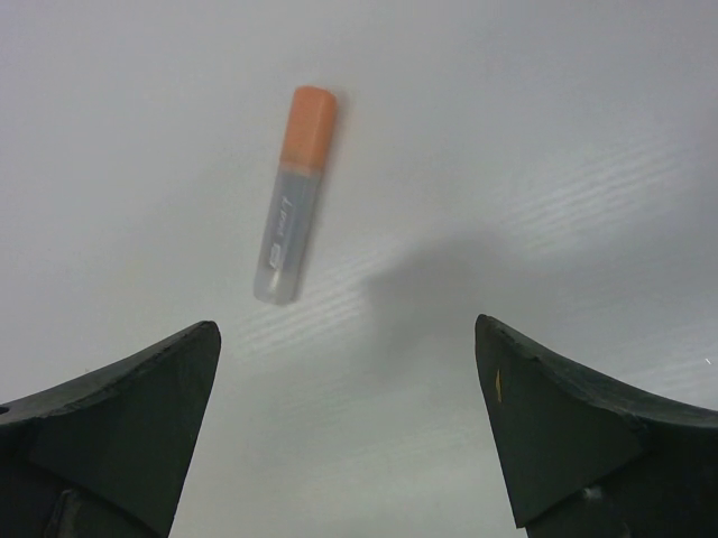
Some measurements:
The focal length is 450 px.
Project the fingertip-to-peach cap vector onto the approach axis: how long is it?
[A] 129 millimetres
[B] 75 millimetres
[A]
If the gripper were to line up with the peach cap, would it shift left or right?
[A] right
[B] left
[B]
